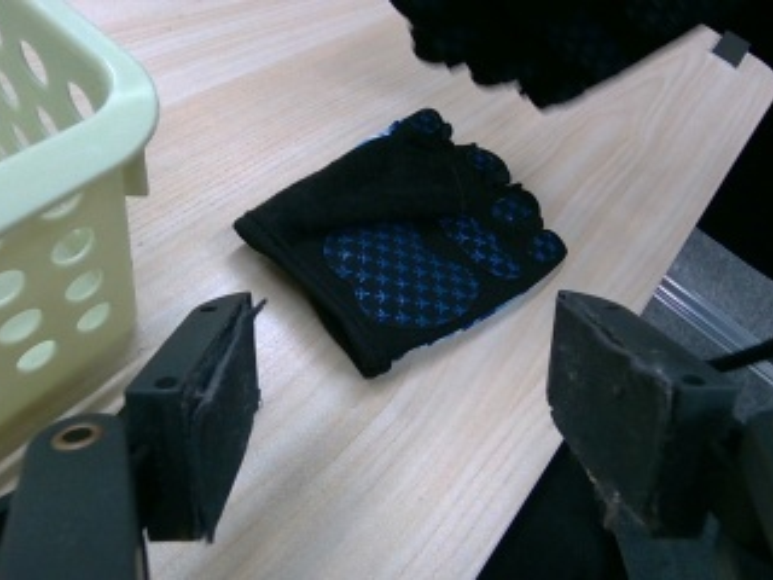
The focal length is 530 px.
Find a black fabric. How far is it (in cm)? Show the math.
Location: (404, 235)
Edges: (348, 153), (457, 330)
Size in the image = √((457 - 348)² + (330 - 153)²) = 208 px
True size ≈ 7.6 cm
Distance from the camera = focal length × true size / size in the image = 530 × 7.6 / 208 = 19.4 cm
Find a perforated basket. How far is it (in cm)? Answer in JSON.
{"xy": [8, 109], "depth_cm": 12.7}
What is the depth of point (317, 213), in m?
0.173
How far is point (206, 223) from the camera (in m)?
0.181
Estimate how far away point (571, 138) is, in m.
0.267
